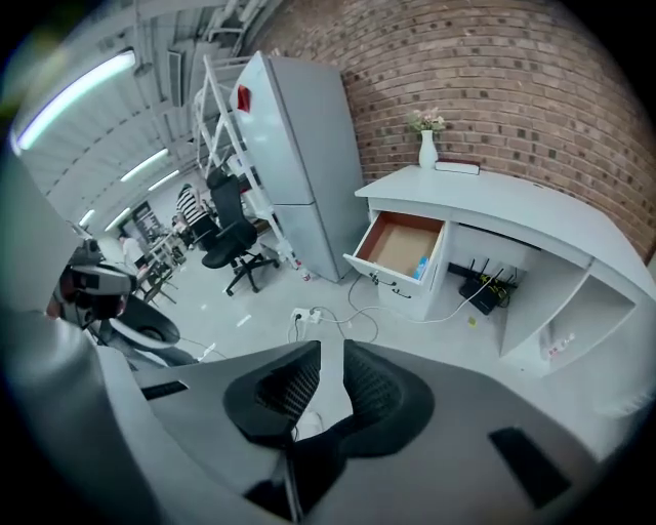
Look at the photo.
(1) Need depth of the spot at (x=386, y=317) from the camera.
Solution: 998 millimetres
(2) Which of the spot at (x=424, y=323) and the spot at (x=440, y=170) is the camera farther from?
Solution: the spot at (x=424, y=323)
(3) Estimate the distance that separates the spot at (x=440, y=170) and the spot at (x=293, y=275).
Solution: 1497 millimetres
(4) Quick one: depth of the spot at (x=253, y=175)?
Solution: 1144 millimetres
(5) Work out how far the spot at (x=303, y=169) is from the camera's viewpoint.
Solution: 767 millimetres
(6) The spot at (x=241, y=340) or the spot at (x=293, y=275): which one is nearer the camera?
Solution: the spot at (x=241, y=340)
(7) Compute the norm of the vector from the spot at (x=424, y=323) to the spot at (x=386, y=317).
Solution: 257 millimetres
